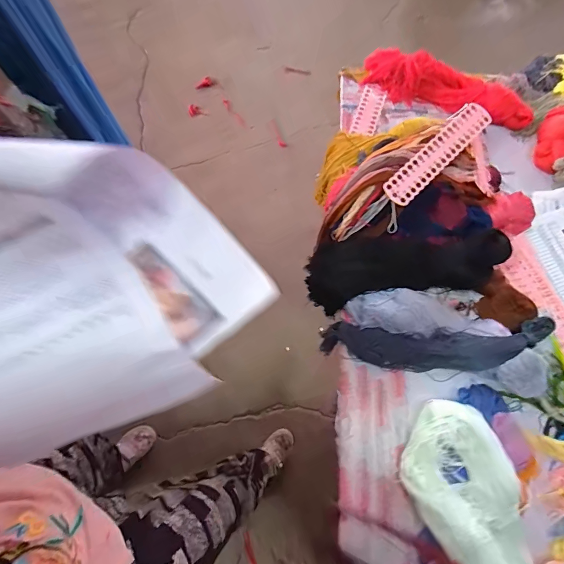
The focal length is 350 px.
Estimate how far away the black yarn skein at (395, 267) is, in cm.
69.6
